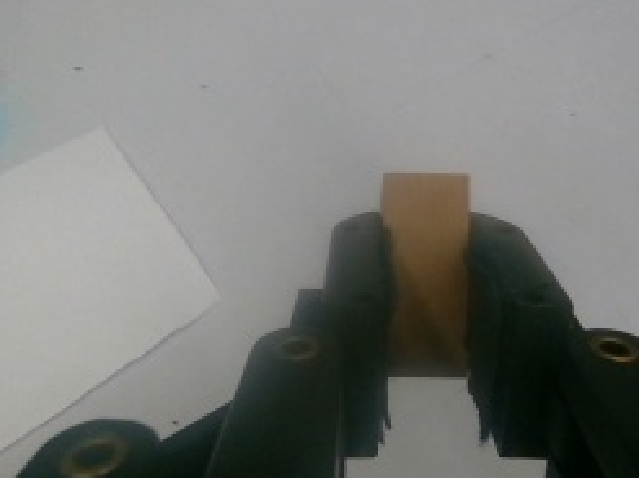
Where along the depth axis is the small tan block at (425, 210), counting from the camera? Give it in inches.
3.9

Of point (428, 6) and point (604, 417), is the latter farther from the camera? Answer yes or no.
No

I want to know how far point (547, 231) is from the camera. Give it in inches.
9.4

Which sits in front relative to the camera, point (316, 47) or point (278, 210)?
point (278, 210)

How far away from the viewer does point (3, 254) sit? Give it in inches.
9.1

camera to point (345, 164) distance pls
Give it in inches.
9.9

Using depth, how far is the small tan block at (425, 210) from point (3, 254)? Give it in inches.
7.6

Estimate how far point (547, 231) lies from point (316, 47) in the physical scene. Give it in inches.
5.6

